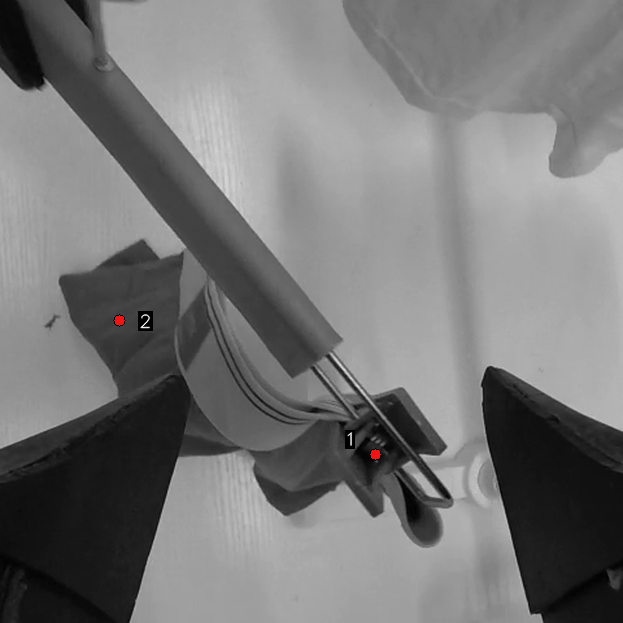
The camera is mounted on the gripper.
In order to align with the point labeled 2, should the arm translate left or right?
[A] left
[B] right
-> A
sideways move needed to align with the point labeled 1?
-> 13 millimetres right.
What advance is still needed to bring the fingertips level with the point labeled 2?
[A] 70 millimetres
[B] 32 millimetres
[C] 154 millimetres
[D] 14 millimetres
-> C
